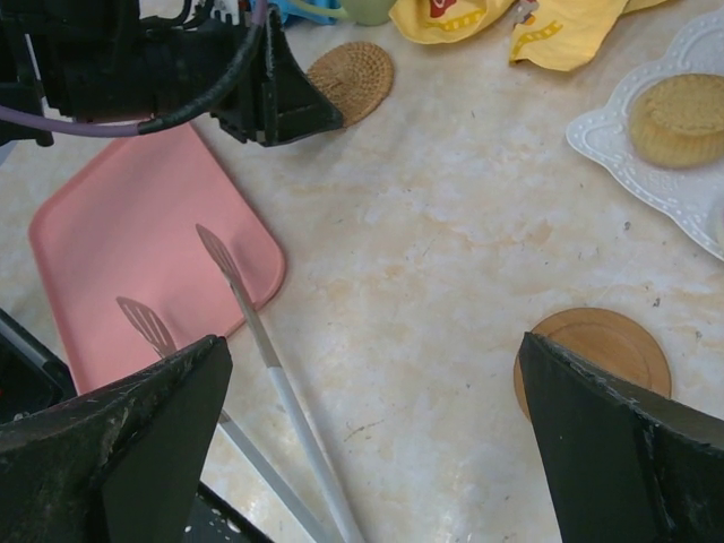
<question>Depth reading at the wooden coaster at <592, 345> in metres? Roughly is fine.</question>
<answer>0.30</answer>
<question>What's the range from the camera to the spot at <138, 158> in metres? Roughly is fine.</question>
<answer>0.55</answer>
<question>From where this photo was taken, how far away is the spot at <631, 74> in metres? Roughly is fine.</question>
<answer>0.34</answer>
<question>Depth to the spot at <49, 439>, please. Measure in metres. Roughly is fine.</question>
<answer>0.07</answer>
<question>Find which of the spot at <281, 216> and the spot at <247, 87> lies farther from the camera.</question>
<answer>spot at <281, 216></answer>
<question>Which object, the spot at <720, 274> or the spot at <510, 157>, has more distance to the camera?</question>
<answer>spot at <510, 157></answer>
<question>What's the straight distance from the wooden coaster at <592, 345> over to the spot at <247, 87> in metres? Roughly is fine.</question>
<answer>0.29</answer>
